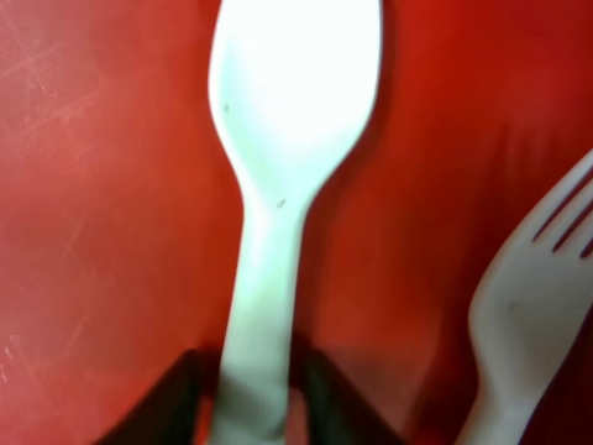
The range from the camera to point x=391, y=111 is 3.6 inches.
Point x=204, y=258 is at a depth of 3.6 inches.
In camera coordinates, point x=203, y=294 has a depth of 3.7 inches.
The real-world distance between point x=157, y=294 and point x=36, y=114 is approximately 2.0 inches.
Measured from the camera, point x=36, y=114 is 3.3 inches away.
